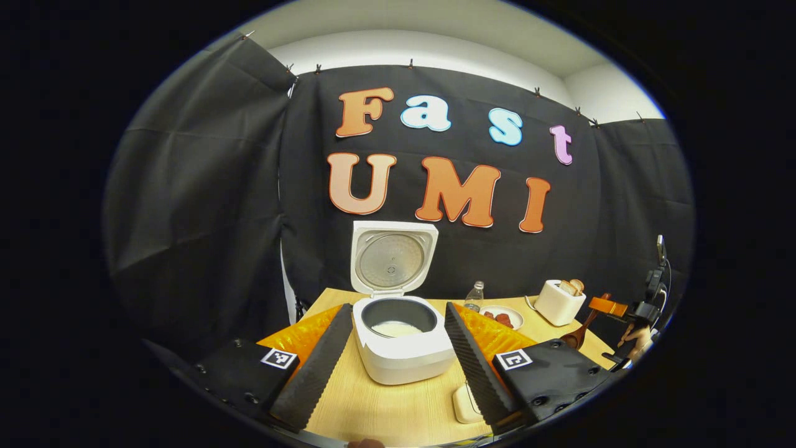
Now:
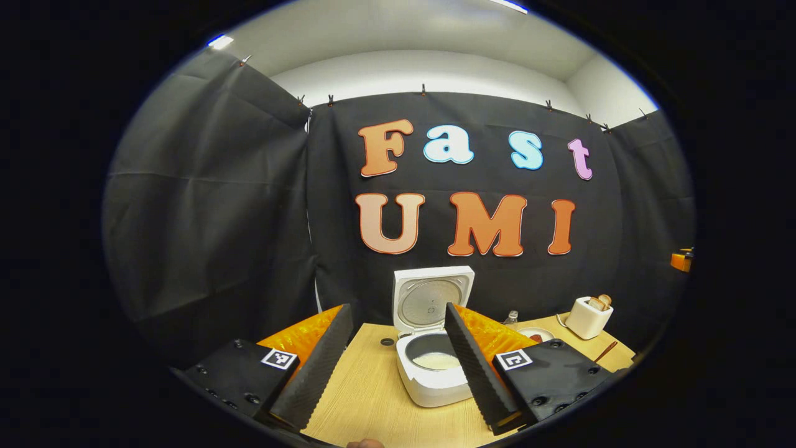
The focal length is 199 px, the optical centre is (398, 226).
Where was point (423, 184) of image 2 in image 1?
[397, 147]
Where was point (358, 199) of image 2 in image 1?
[330, 158]
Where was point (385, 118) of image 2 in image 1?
[367, 86]
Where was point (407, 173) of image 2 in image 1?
[382, 135]
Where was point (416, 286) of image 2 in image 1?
[375, 239]
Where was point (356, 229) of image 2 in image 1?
[325, 188]
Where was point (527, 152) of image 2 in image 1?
[506, 128]
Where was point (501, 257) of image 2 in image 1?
[470, 227]
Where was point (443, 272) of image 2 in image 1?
[404, 226]
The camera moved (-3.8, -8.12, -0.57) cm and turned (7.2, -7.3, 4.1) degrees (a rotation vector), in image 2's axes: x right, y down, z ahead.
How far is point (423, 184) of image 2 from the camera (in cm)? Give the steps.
In image 1: (397, 147)
Lens distortion: too large to triangulate
Estimated depth ≈ 86.4 cm
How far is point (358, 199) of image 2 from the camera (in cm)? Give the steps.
In image 1: (330, 158)
Lens distortion: too large to triangulate
Estimated depth ≈ 93.5 cm
